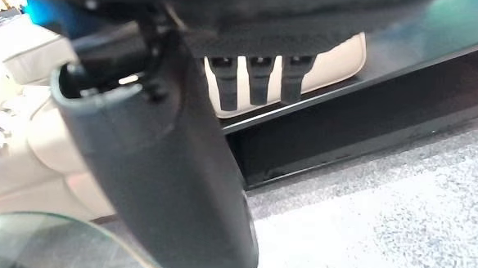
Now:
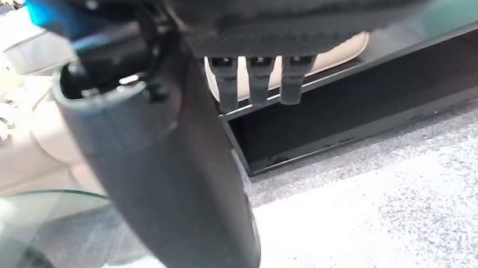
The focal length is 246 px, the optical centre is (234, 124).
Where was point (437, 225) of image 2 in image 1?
[432, 249]
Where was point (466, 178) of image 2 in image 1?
[462, 200]
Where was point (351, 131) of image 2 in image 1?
[348, 147]
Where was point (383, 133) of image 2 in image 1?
[380, 151]
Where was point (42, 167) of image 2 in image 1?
[37, 176]
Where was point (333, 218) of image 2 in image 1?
[328, 237]
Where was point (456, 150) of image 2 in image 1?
[453, 171]
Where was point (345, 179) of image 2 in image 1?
[341, 196]
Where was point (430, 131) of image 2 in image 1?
[428, 150]
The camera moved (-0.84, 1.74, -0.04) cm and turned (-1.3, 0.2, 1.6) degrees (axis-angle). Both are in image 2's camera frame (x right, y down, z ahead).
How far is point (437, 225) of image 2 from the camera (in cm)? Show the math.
Same point in image 1: (432, 249)
Lens distortion: small
With the camera's turn undone = (432, 249) rotated by (1.3, -0.2, -1.6) degrees = (432, 236)
Shift in y = 236 - 225 = 11 px
Pixels from centre = 236 - 124 = 112 px
Depth = (focal length * move down - pixels from centre * move ahead) / shift = (246 * 1.74 - 112 * (-0.04)) / 11 = (428.04 - (-4.48)) / 11 = 432.52 / 11 = 39.3 cm
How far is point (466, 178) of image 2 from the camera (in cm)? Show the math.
Same point in image 1: (462, 200)
Lens distortion: small
With the camera's turn undone = (462, 200) rotated by (1.3, -0.2, -1.6) degrees = (461, 187)
Shift in y = 187 - 178 = 9 px, too small to triangulate
Estimated depth ~ 43.8 cm
